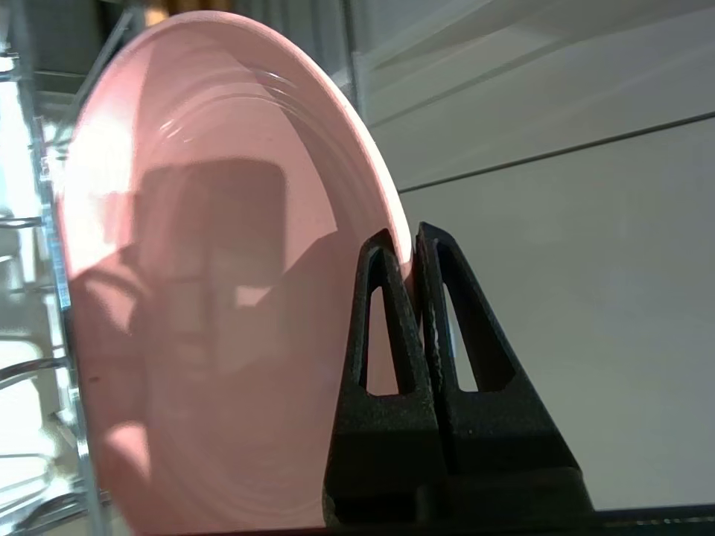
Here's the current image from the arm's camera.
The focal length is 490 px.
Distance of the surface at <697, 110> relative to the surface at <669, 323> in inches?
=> 5.1 in
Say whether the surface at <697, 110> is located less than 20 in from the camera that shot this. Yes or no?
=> yes
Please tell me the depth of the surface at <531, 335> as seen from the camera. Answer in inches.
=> 14.8 in
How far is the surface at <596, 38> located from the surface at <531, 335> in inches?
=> 8.5 in
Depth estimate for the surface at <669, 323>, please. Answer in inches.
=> 11.7 in
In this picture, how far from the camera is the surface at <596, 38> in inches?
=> 12.5 in
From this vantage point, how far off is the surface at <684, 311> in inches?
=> 11.4 in
